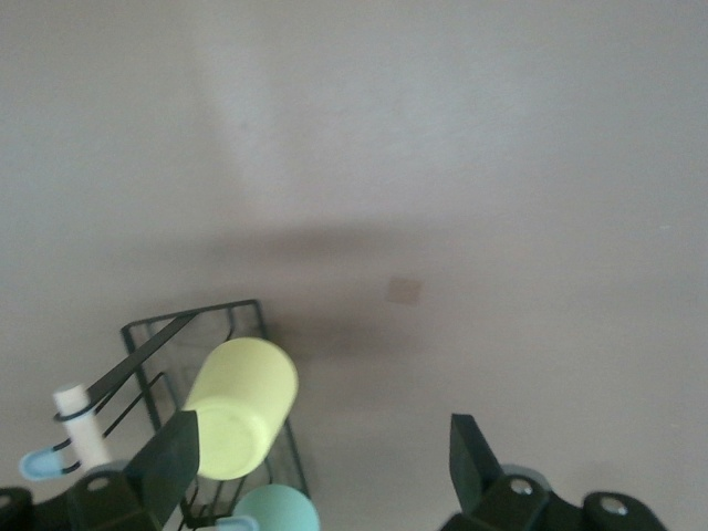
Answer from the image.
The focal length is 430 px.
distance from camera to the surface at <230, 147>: 0.369m
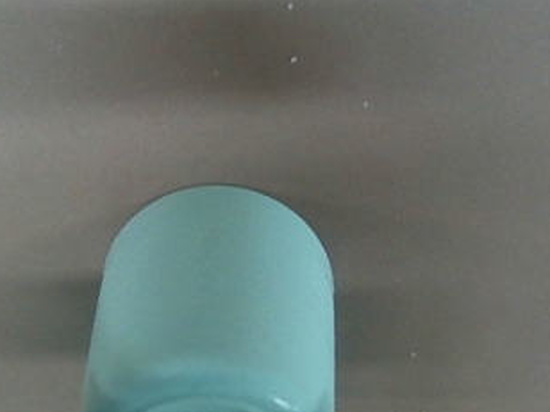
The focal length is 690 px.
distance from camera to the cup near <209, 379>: 0.138m
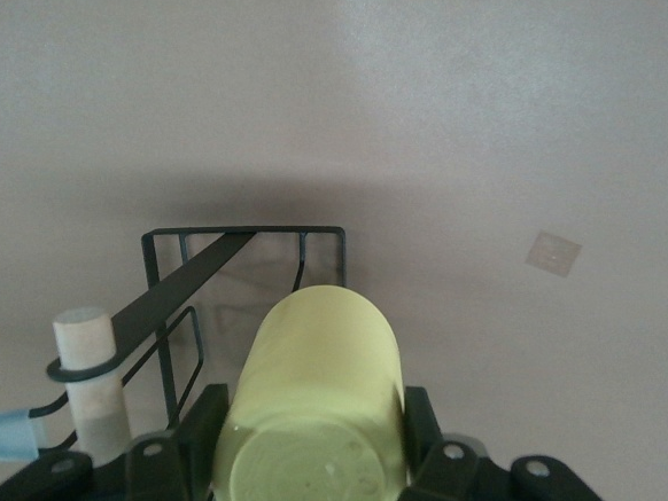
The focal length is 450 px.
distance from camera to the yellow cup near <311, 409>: 0.123m
